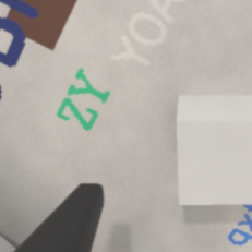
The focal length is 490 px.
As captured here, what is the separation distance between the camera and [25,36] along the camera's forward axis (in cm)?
16.9

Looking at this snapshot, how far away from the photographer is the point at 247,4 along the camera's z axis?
0.500 ft

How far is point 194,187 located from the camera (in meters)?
0.165

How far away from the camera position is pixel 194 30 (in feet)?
0.522
